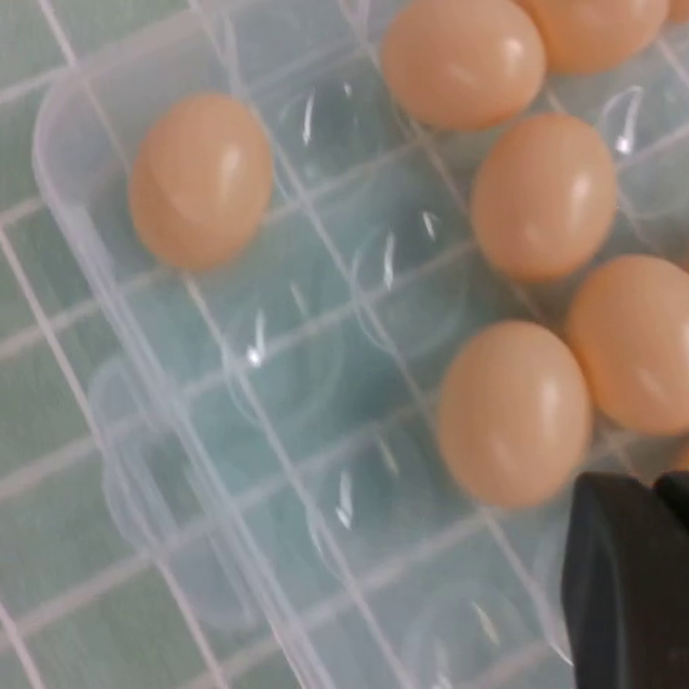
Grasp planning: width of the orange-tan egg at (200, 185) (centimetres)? 4.2 cm.
